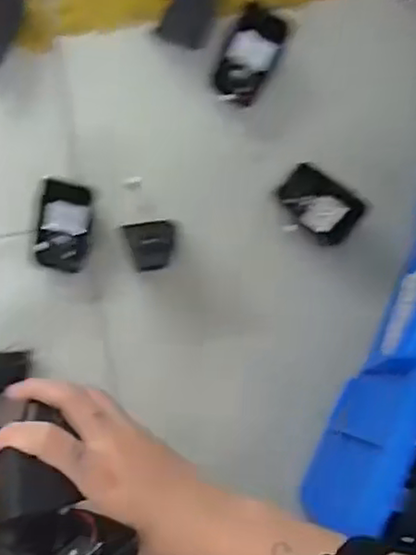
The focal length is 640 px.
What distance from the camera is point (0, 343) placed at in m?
0.506

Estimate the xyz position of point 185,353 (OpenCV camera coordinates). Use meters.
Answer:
(-0.020, 0.065, 0.535)

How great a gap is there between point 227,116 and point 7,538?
362mm

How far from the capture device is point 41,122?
0.533 meters

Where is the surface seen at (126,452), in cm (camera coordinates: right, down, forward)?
(-4.8, 10.2, 36.0)

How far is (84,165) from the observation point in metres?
0.531

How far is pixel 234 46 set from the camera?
21.50 inches

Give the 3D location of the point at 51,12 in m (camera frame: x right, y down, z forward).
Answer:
(-0.129, -0.209, 0.550)

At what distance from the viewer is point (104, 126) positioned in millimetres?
536

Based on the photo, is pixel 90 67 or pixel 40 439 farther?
pixel 90 67

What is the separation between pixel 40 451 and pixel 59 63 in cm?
33.8

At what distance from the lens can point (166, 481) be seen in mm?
359

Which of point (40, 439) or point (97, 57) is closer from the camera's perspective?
point (40, 439)

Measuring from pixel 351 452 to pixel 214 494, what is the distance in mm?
187

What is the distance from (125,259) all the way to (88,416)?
189 mm

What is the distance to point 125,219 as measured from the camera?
1.716ft

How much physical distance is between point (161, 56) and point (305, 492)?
0.369 metres

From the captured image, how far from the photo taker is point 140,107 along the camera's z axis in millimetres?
540

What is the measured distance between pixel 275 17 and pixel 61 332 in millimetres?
295

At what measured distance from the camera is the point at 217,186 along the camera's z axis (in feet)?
1.774

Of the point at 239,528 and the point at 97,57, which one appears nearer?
the point at 239,528
